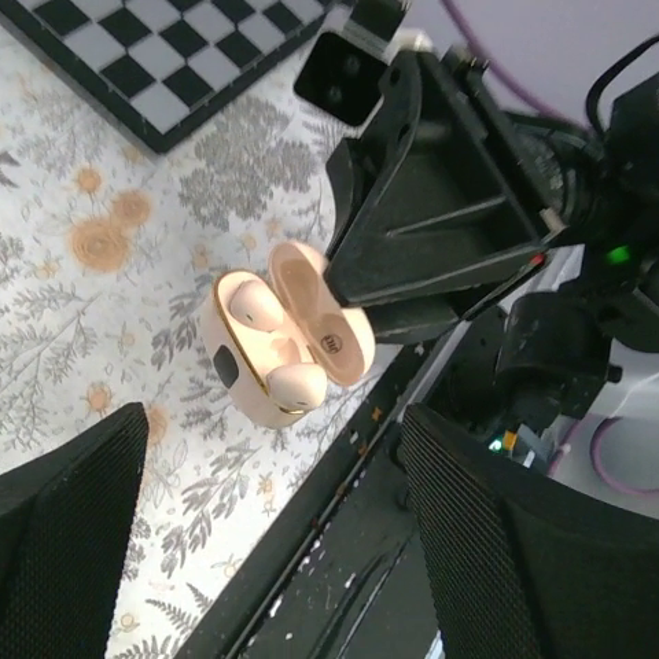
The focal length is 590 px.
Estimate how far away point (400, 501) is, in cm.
47.3
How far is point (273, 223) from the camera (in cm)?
51.3
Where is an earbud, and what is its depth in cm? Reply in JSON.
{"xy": [256, 308], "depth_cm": 19.0}
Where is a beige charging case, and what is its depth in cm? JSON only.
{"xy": [324, 337], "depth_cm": 19.4}
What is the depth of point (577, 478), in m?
0.538
